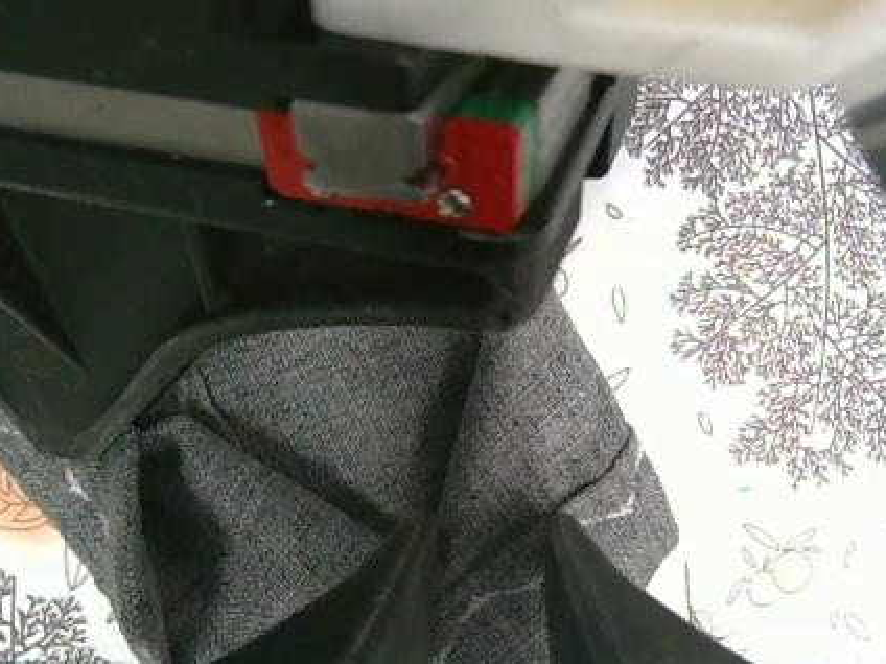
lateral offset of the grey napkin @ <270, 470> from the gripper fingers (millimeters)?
42 left
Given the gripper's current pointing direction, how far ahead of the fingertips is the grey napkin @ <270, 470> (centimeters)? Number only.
1.4
